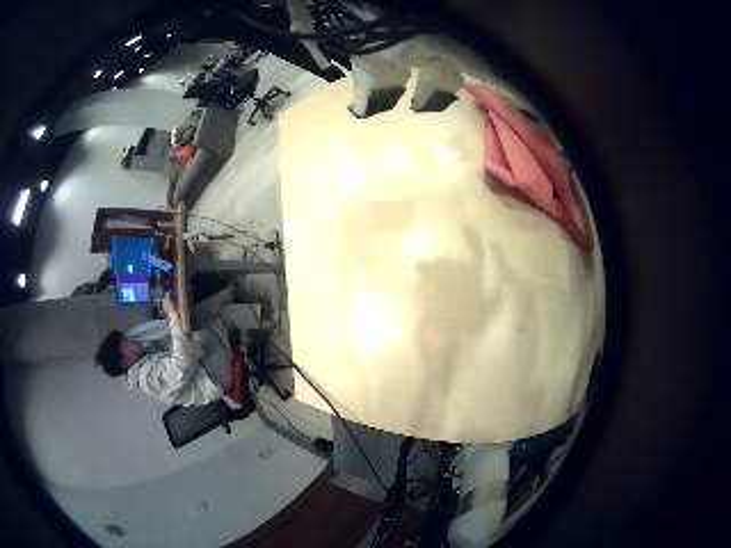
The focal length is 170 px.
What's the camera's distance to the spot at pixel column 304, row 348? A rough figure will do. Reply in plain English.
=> The spot at pixel column 304, row 348 sits 34 centimeters from the camera.
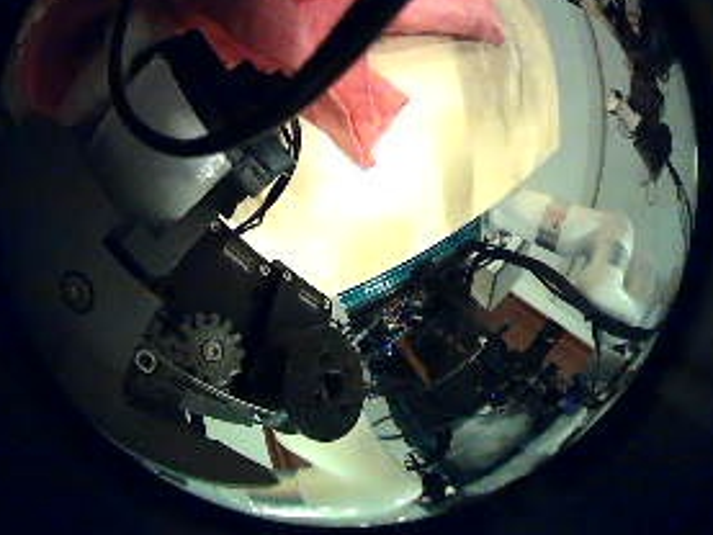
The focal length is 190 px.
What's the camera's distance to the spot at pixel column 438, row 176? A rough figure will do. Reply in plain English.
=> The spot at pixel column 438, row 176 sits 21 centimeters from the camera.
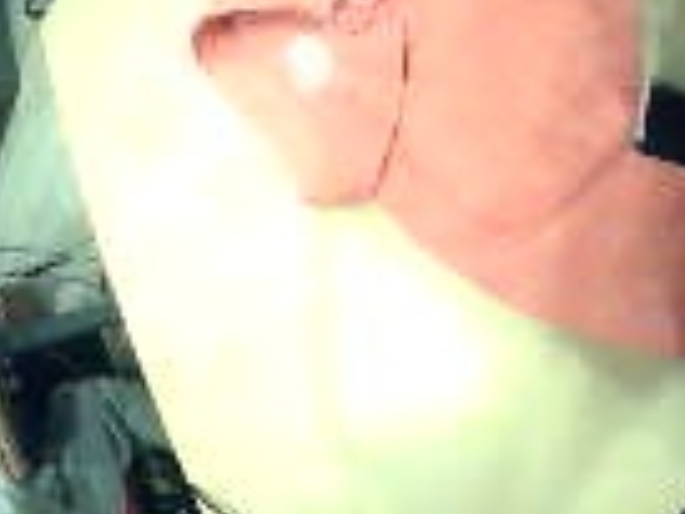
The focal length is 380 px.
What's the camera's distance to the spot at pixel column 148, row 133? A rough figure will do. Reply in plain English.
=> The spot at pixel column 148, row 133 sits 32 centimeters from the camera.
